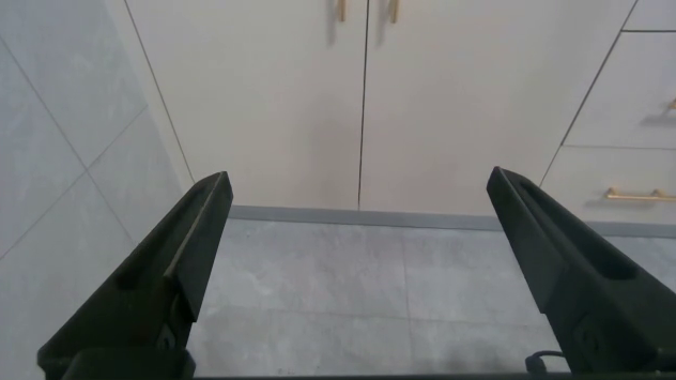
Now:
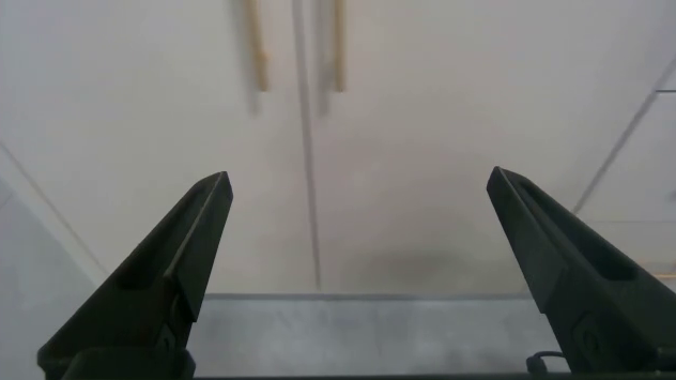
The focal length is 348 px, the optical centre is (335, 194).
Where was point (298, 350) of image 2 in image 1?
[338, 259]
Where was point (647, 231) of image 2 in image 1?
[622, 161]
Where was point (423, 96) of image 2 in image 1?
[451, 33]
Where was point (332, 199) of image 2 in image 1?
[379, 117]
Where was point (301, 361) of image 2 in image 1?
[340, 266]
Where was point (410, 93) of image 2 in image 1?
[442, 30]
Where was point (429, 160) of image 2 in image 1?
[453, 85]
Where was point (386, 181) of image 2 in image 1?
[420, 102]
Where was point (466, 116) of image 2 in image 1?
[481, 49]
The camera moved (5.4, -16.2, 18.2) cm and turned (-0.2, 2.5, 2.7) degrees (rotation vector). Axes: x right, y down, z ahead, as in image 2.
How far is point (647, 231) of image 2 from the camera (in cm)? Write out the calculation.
Match in image 1: (622, 161)
Lens distortion: too large to triangulate
Depth: about 56.8 cm
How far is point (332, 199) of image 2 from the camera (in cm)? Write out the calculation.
Match in image 1: (379, 117)
Lens distortion: small
Without the rotation = (379, 117) rotated by (0.2, -2.5, -2.7) degrees = (360, 114)
Shift in y = 114 - 199 = -85 px
Pixels from centre = 114 - 194 = -80 px
Depth = (focal length * move down - pixels from centre * move ahead) / shift = (348 * (-16.2) - (-80) * 18.2) / (-85) = (-5637.6 - (-1456)) / (-85) = -4181.6 / (-85) = 49.2 cm
